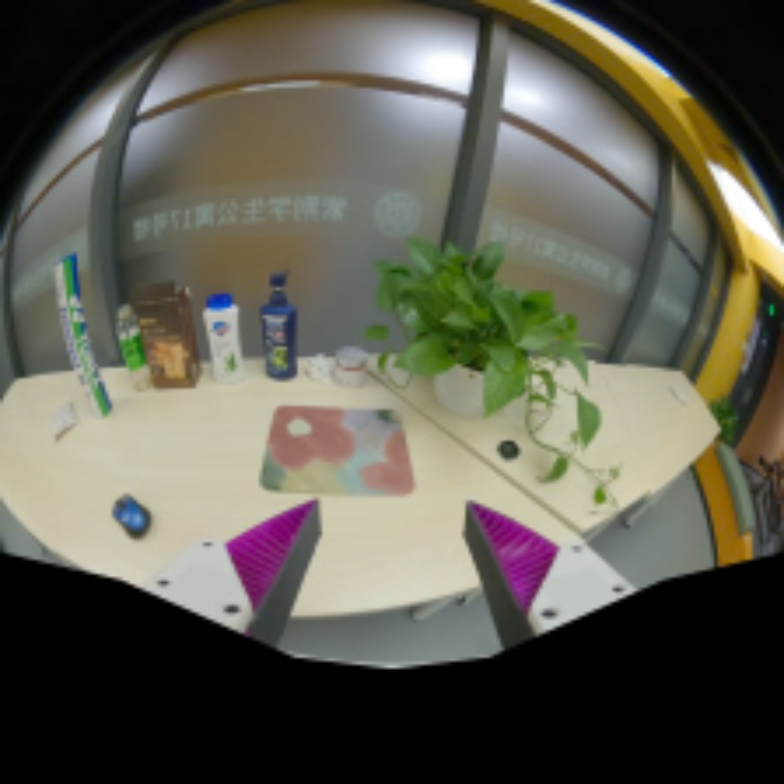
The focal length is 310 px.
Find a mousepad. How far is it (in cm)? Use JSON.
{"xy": [334, 446], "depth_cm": 54.1}
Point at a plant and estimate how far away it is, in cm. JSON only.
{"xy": [491, 334], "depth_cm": 53.5}
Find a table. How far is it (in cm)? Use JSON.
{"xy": [211, 526], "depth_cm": 36.5}
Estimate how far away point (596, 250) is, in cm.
83.8
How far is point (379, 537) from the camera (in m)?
0.414
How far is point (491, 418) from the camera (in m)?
0.680
